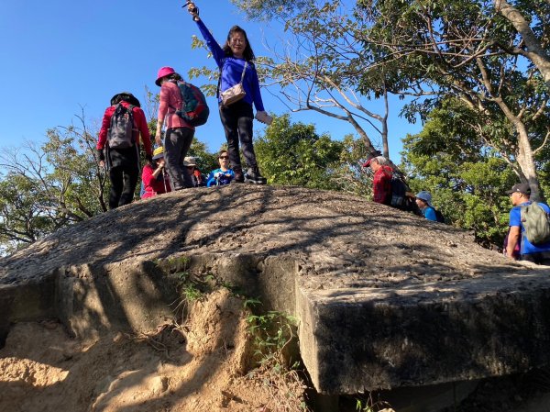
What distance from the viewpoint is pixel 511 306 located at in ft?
6.59

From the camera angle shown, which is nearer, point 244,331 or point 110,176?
point 244,331

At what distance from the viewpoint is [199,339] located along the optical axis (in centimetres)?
254

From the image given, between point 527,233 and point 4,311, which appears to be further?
point 527,233

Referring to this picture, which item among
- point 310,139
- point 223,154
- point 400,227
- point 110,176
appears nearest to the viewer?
point 400,227

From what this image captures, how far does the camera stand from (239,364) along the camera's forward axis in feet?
7.86

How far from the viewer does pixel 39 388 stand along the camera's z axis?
8.52ft

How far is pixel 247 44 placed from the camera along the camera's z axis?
458 centimetres

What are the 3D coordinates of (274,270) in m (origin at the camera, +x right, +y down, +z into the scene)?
(0.00, 0.41, 2.67)

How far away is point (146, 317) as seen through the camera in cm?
275

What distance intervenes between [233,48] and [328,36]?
20.4 ft

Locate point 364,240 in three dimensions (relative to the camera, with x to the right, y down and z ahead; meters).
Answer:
(0.66, 0.26, 3.10)

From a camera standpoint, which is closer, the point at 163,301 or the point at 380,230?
the point at 163,301

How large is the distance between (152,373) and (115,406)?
0.86 feet

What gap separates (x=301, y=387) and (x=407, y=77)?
9.73m

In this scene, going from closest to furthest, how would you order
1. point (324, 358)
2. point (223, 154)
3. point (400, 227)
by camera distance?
point (324, 358)
point (400, 227)
point (223, 154)

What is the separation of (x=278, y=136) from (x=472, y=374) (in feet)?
51.6

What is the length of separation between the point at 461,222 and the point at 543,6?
746 cm

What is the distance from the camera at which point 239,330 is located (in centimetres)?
253

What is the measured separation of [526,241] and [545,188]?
498 inches

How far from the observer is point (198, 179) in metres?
6.08

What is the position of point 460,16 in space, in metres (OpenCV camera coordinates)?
(3.61, -3.67, 8.14)

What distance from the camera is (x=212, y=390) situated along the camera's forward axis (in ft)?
7.48
